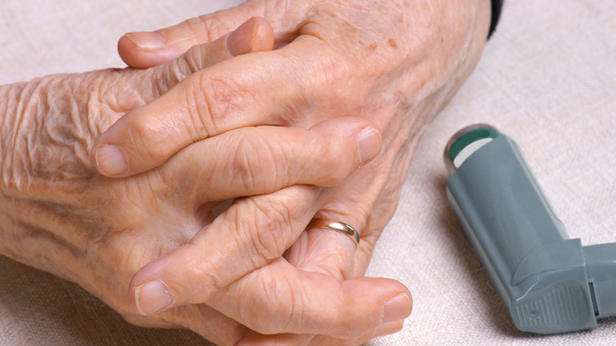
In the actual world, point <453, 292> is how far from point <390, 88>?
7.8cm.
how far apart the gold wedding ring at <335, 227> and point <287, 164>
4.0cm.
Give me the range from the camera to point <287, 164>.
30.1cm.
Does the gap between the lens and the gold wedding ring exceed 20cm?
Yes.
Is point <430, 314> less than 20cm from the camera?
No.
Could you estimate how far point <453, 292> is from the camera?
33.7cm.
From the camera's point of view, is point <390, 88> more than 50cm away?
No.
